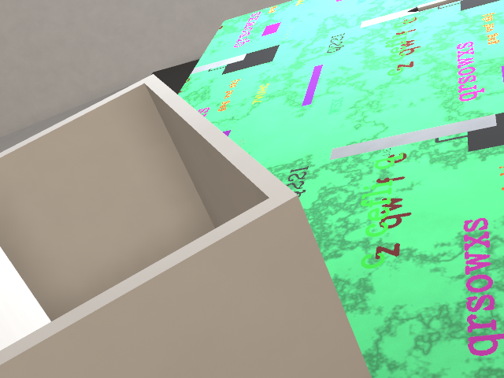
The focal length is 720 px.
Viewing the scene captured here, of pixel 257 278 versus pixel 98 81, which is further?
pixel 98 81

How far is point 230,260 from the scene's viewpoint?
0.380 m

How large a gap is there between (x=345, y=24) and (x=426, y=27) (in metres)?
0.153

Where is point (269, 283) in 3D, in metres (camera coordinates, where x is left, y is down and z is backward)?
(-0.010, 0.051, -0.395)

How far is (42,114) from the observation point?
3996 mm

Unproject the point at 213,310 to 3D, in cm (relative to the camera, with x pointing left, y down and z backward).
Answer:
(2.1, 6.5, -38.7)

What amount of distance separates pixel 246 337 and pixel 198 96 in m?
0.676

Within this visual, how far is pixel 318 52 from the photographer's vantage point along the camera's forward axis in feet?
3.314

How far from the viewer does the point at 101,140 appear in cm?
63.1

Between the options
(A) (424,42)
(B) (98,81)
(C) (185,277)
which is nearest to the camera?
(C) (185,277)

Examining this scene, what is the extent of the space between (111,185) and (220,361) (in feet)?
0.945

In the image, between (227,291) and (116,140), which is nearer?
(227,291)

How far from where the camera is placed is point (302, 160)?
2.530 feet

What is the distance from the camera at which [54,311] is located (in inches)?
26.43

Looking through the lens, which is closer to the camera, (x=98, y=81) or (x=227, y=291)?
(x=227, y=291)

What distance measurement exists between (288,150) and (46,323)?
1.045 feet

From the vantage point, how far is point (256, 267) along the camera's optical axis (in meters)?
0.388

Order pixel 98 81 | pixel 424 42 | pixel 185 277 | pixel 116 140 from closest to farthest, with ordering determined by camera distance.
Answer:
pixel 185 277 → pixel 116 140 → pixel 424 42 → pixel 98 81

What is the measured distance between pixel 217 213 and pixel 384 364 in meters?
0.204

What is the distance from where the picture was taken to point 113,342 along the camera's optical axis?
1.216ft

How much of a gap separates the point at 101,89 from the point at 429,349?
3.658 meters

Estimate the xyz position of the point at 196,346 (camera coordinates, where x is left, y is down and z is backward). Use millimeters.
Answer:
(30, 85, -391)

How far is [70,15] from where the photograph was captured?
3.754 m
